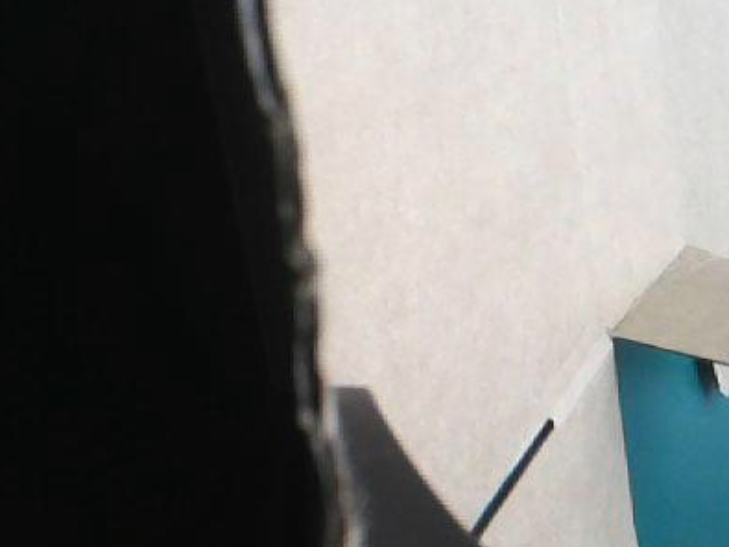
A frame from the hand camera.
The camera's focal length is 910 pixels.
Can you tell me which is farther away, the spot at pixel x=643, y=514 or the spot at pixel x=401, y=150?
spot at pixel x=643, y=514

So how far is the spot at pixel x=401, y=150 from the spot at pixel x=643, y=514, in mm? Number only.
211

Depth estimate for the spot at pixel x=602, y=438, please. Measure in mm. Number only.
322

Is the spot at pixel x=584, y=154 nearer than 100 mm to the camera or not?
No.

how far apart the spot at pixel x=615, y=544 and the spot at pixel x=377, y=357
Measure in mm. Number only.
172

